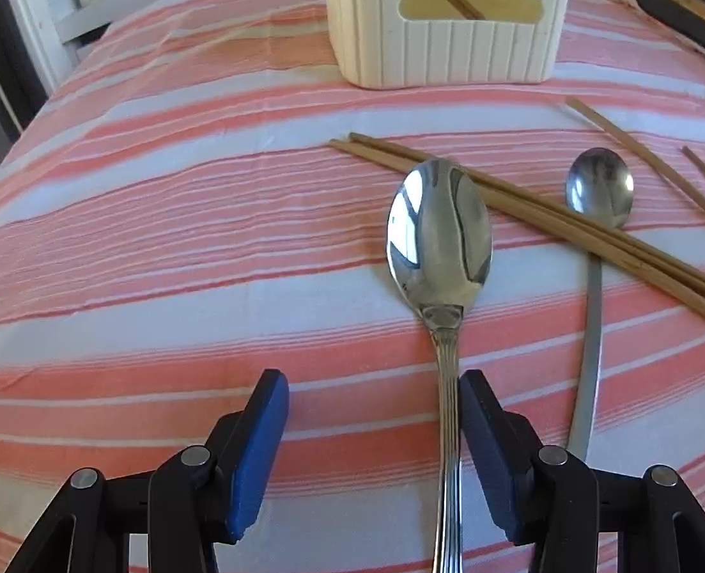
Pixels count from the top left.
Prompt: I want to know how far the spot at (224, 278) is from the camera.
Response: Approximately 15.3 centimetres

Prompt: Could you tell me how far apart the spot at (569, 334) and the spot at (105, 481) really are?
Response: Approximately 14.8 centimetres

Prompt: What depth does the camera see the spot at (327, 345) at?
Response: Approximately 13.4 centimetres

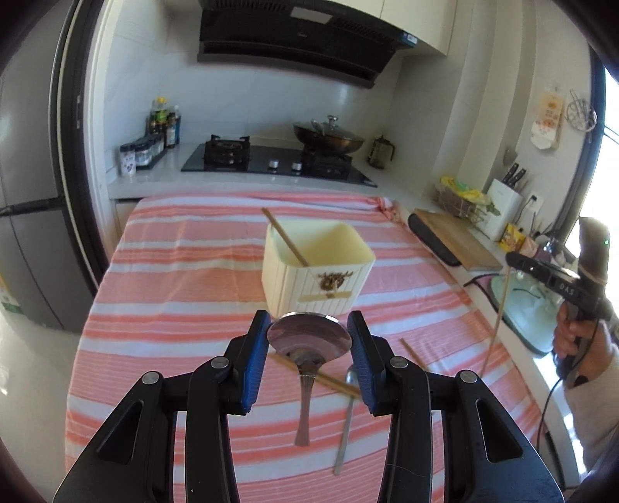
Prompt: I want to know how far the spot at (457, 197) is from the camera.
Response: Approximately 84.7 centimetres

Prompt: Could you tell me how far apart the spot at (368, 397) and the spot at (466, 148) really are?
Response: Approximately 123.1 centimetres

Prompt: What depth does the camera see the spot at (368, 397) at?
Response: Approximately 7.0 centimetres

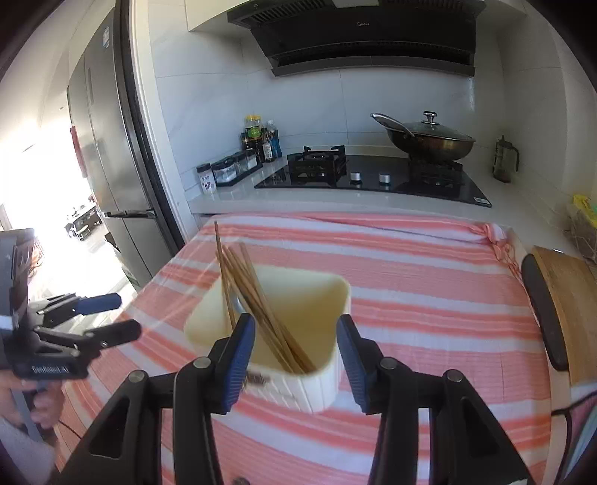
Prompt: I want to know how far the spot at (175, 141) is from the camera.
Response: Approximately 65.3 centimetres

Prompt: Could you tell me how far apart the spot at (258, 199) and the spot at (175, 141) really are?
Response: Approximately 39.1 centimetres

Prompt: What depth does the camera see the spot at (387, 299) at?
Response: Approximately 35.6 centimetres

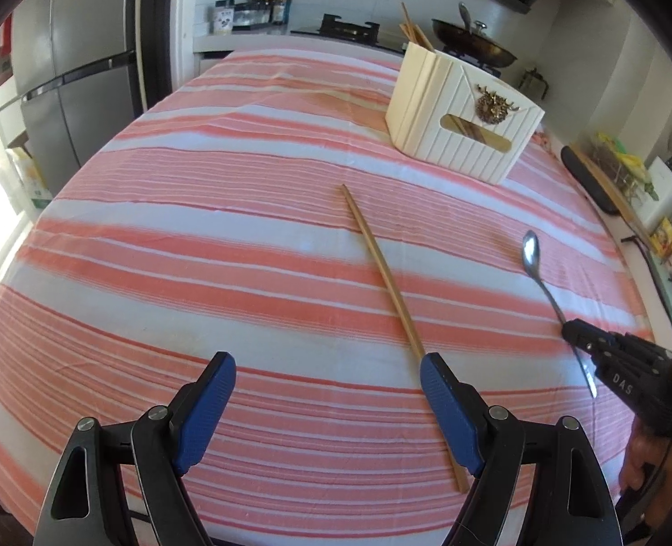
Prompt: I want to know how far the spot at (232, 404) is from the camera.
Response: Approximately 11.4 centimetres

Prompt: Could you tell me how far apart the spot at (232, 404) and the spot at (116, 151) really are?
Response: Approximately 29.3 centimetres

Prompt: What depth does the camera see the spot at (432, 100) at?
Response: Approximately 22.7 centimetres

